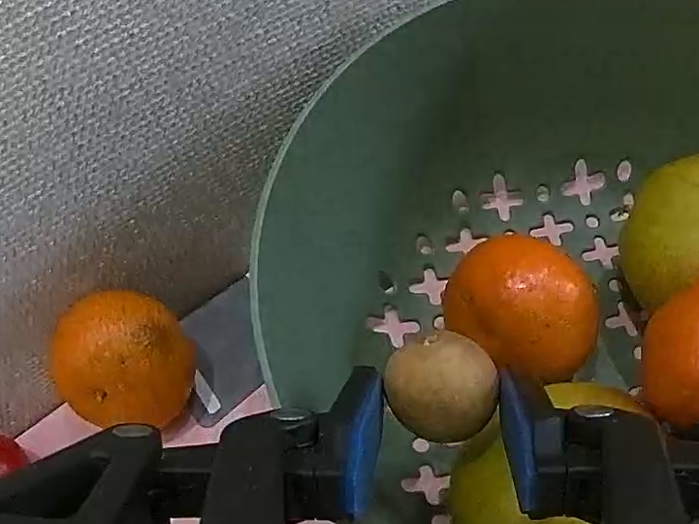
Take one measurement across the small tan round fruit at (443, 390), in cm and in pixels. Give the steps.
Physical size ≈ 2.2 cm
Endpoints: (421, 341), (466, 439)
Size in the image = √((466 − 421)² + (439 − 341)²) = 108 px
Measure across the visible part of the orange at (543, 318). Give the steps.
Physical size ≈ 4.3 cm
Endpoints: (463, 259), (589, 353)
Size in the image = √((589 − 463)² + (353 − 259)²) = 157 px
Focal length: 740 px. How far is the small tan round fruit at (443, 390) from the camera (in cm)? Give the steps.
Distance from the camera = focal length × physical size / size in the image = 740 × 2.2 / 108 = 15.1 cm
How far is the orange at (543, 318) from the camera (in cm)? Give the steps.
Distance from the camera = focal length × physical size / size in the image = 740 × 4.3 / 157 = 20.3 cm
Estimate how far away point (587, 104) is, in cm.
24.4
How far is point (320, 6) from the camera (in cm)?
21.4
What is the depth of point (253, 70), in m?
0.208
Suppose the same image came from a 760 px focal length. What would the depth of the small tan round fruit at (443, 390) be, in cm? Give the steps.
Distance from the camera = focal length × physical size / size in the image = 760 × 2.2 / 108 = 15.5 cm
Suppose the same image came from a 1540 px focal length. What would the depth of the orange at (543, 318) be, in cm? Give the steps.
Distance from the camera = focal length × physical size / size in the image = 1540 × 4.3 / 157 = 42.2 cm
